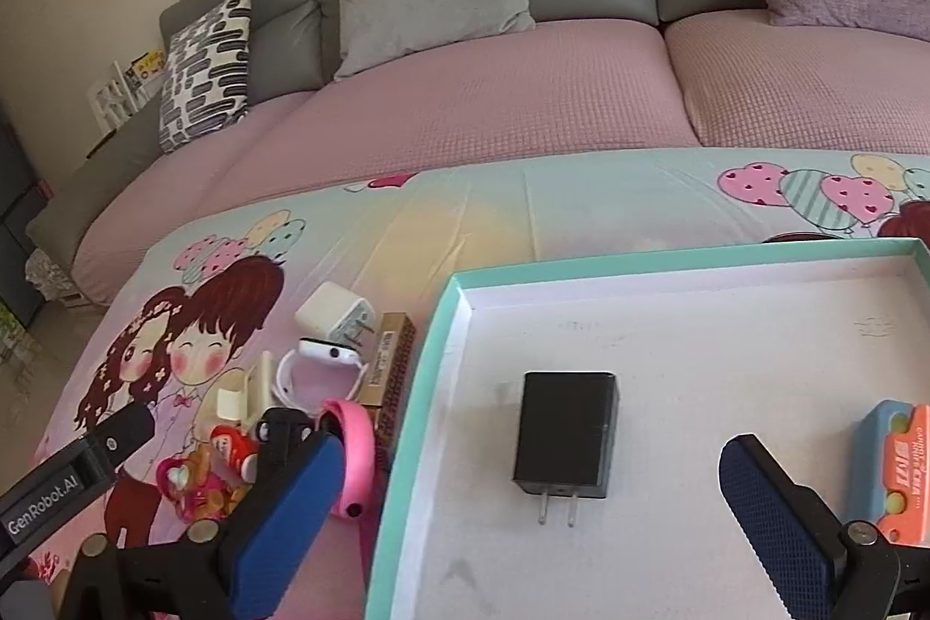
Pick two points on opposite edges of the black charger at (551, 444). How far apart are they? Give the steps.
Real size: about 4.0 cm
Edge pixels: (517, 441), (612, 451)
Apparent size = sqrt((612 - 517)^2 + (451 - 441)^2) = 96 px
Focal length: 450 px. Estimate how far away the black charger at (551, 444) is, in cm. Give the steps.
Distance = focal length * real size / apparent size = 450 * 4.0 / 96 = 18.8 cm
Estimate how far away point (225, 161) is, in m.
0.718
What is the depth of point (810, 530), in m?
0.064
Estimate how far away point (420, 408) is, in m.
0.213
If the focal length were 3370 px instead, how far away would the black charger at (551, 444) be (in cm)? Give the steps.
Distance = focal length * real size / apparent size = 3370 * 4.0 / 96 = 140.4 cm
